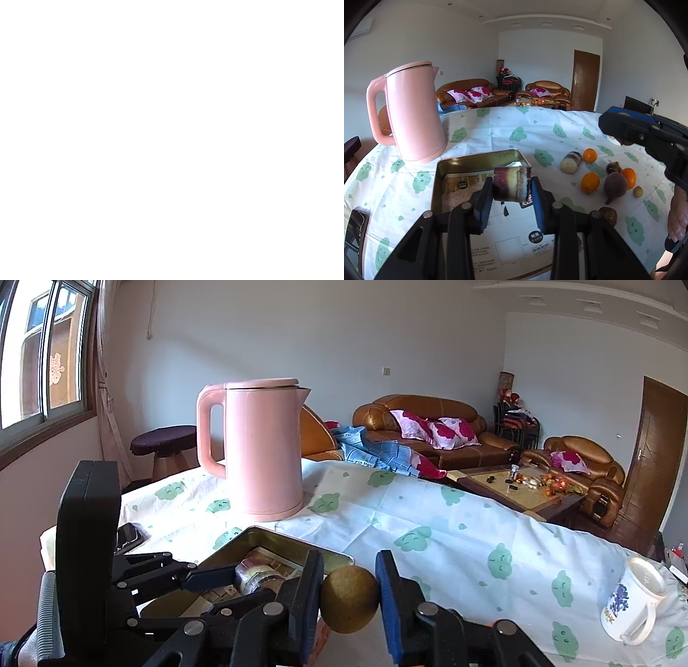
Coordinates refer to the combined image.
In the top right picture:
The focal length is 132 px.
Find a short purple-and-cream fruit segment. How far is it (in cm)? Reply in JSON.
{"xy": [511, 183], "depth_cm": 10.9}
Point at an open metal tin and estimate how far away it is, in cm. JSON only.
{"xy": [482, 159], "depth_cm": 23.6}
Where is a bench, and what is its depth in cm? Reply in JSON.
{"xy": [494, 133], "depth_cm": 38.5}
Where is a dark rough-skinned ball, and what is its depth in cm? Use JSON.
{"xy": [609, 215], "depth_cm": 13.3}
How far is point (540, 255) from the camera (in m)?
0.12
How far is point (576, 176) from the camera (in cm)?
24.4
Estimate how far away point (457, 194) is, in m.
0.20
